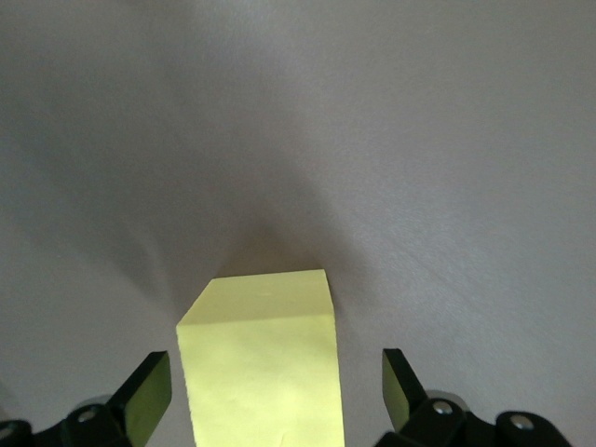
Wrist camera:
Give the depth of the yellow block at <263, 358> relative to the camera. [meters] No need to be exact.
Roughly 0.15 m from the viewpoint.
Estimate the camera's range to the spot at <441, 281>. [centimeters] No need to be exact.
Looks like 20 cm.
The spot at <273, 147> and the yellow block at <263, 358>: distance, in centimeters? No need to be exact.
Estimated: 10 cm.
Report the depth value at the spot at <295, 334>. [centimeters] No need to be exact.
The spot at <295, 334> sits about 14 cm away.
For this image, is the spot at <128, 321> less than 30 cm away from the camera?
yes
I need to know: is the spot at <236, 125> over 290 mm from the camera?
no
